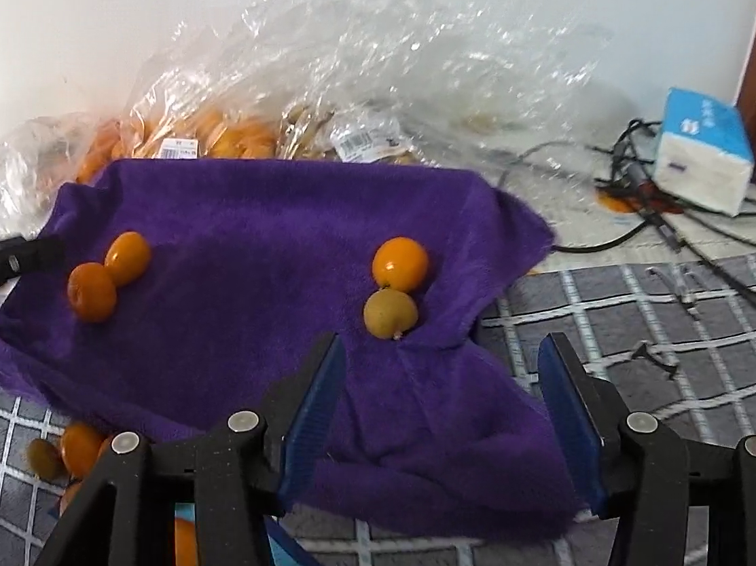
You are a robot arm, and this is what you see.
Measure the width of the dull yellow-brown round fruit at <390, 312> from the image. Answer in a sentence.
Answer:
The width across the dull yellow-brown round fruit at <390, 312> works out to 2.8 cm.
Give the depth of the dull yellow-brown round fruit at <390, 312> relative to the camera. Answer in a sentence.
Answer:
The estimated depth of the dull yellow-brown round fruit at <390, 312> from the camera is 21.0 cm.
